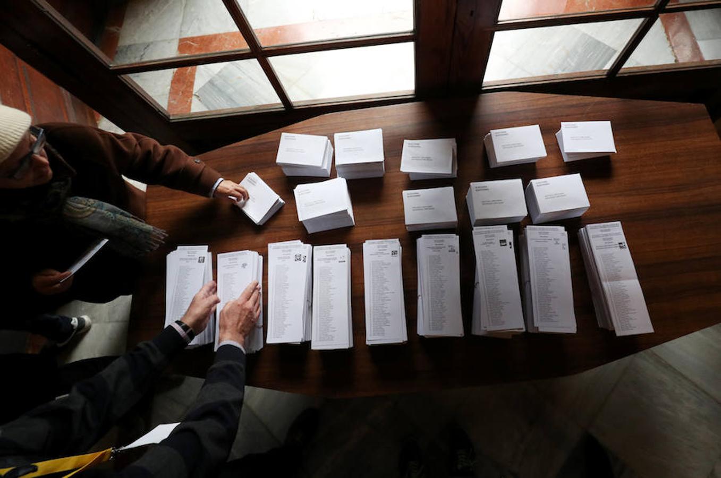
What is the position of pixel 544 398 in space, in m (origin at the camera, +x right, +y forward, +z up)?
(0.97, 1.89, -0.84)

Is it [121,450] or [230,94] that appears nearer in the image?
[121,450]

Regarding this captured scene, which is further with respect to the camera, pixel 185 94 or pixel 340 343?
pixel 185 94

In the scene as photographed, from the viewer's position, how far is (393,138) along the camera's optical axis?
146 centimetres

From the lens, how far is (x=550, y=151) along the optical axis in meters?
1.37

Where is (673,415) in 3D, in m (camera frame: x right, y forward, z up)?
(1.58, 1.80, -0.89)

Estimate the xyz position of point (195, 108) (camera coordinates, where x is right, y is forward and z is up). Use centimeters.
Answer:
(-102, 220, 81)

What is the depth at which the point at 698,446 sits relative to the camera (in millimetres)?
1740

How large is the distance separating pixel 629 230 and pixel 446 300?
0.70 m

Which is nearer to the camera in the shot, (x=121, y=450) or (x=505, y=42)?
(x=121, y=450)

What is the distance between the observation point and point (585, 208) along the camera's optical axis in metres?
1.23

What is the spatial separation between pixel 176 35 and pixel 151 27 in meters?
0.56

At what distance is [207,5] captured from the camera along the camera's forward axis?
71.6 inches

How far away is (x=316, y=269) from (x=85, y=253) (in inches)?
35.3

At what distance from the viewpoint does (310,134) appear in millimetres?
1495

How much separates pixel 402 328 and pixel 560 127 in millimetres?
975

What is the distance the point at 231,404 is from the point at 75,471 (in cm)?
37

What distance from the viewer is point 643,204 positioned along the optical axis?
1268 mm

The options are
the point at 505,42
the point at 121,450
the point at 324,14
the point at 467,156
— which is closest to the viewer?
the point at 121,450

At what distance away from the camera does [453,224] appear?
129 centimetres

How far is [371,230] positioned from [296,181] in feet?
1.26

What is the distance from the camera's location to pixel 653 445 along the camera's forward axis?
5.78ft

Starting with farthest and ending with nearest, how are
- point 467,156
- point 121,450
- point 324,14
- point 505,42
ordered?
point 505,42 > point 324,14 > point 467,156 > point 121,450
